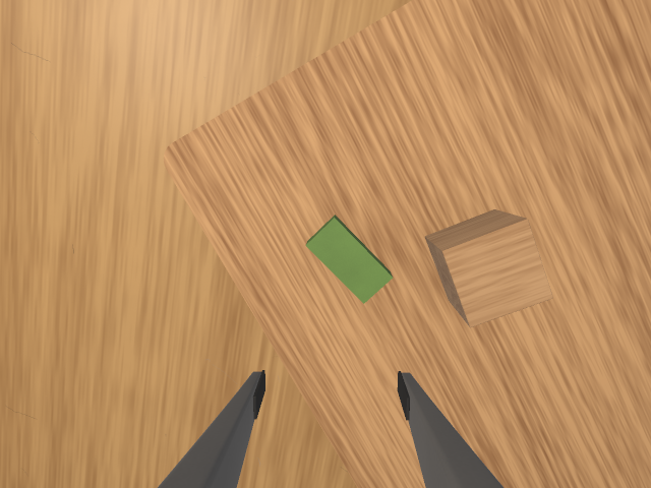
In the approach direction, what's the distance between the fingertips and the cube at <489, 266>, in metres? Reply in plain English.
Counting only the direction the gripper points, the cube at <489, 266> is ahead of the jaw tips by 0.111 metres.
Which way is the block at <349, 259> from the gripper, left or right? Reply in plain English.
The block at <349, 259> lies to the gripper's right.
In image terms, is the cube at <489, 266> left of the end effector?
Nope
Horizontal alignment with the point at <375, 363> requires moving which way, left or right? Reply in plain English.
Relative to my fingers, the point at <375, 363> is on my right.
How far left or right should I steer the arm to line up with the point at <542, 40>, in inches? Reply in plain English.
The left/right displacement of the point at <542, 40> relative to the tool tip is 5.8 inches to the right.
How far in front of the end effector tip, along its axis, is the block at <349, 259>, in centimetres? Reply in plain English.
Along the tool axis, the block at <349, 259> sits beyond the tool tip by 15.0 centimetres.
